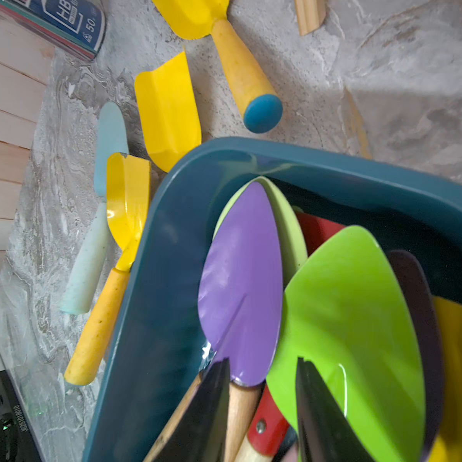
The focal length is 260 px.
- How far must the arm move sideways so the gripper is aligned with the pale blue shovel located at (77, 298)?
a. left 17.9 cm
b. right 17.9 cm
- a
- The pale blue shovel located at (77, 298) — depth?
a. 215.6 cm
b. 50.7 cm
c. 104.5 cm
d. 24.6 cm
- d
